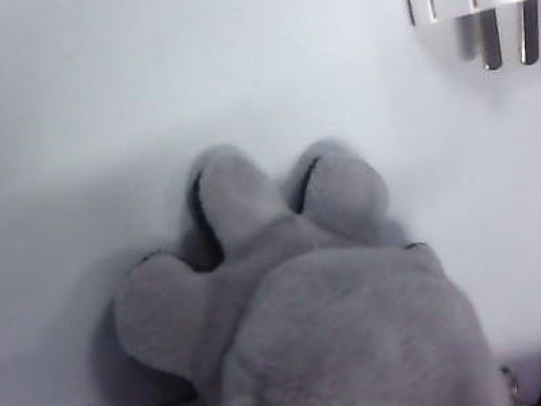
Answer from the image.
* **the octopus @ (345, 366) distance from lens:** 10 centimeters
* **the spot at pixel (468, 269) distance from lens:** 18 centimeters
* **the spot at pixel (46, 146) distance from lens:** 12 centimeters
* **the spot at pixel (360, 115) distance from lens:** 16 centimeters
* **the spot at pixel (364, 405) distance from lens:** 10 centimeters
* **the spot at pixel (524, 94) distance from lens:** 19 centimeters
